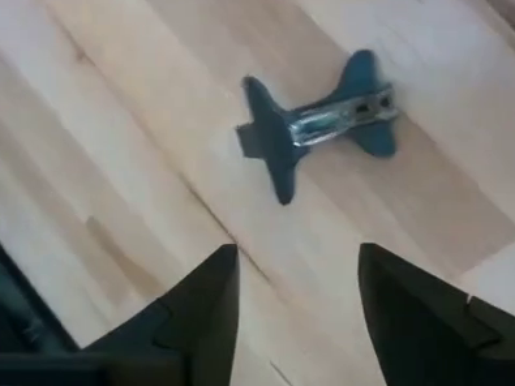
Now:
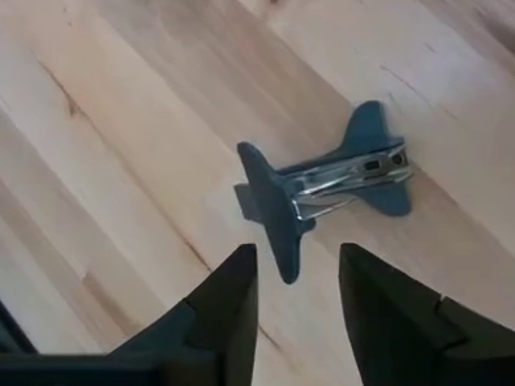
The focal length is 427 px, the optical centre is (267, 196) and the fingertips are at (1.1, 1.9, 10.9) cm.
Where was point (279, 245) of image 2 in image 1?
[277, 172]
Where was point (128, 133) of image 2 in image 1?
[133, 79]
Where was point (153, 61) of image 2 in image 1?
[159, 9]
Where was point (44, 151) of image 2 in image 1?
[50, 99]
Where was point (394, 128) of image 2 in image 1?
[383, 74]
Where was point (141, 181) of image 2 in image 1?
[145, 125]
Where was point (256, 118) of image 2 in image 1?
[255, 62]
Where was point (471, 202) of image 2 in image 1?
[449, 143]
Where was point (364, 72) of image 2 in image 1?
[358, 23]
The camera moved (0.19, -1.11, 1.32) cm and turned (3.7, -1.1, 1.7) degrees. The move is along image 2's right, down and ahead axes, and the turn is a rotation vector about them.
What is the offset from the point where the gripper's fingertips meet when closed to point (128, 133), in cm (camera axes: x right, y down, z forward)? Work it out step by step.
Same point in image 1: (133, 79)
Lens distortion: small
Corrected for the turn = (133, 79) rotated by (-3.7, 1.1, -1.7) degrees = (141, 113)
Parallax in y = 113 - 133 = -20 px
Pixels from centre = 113 - 196 = -83 px
Depth = (focal length * move down - pixels from centre * move ahead) / parallax = (427 * (-1.11) - (-83) * 1.32) / (-20) = (-473.97 - (-109.56)) / (-20) = -364.41 / (-20) = 18.2 cm
Right of the camera = (x - centre x) * depth / focal length = (128 - 267) * 18.2 / 427 = -5.9 cm
Down from the camera = (y - centre y) * depth / focal length = (133 - 196) * 18.2 / 427 = -2.7 cm
From the fingertips = (right, down, depth) - fingertips = (-5.9, -2.7, 18.2) - (1.1, 1.9, 10.9) = (-7.0, -4.6, 7.3) cm
Would closing now pinch that exact spot? no
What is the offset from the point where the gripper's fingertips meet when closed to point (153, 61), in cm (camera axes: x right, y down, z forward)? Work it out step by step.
Same point in image 1: (159, 9)
Lens distortion: small, but the parallax is too slight for a reliable depth
Depth ≈ 16.7 cm
Right of the camera = (x - centre x) * depth / focal length = (153 - 267) * 16.7 / 427 = -4.5 cm
Down from the camera = (y - centre y) * depth / focal length = (61 - 196) * 16.7 / 427 = -5.3 cm
From the fingertips = (right, down, depth) - fingertips = (-4.5, -5.3, 16.7) - (1.1, 1.9, 10.9) = (-5.6, -7.2, 5.8) cm
Would closing now pinch that exact spot? no
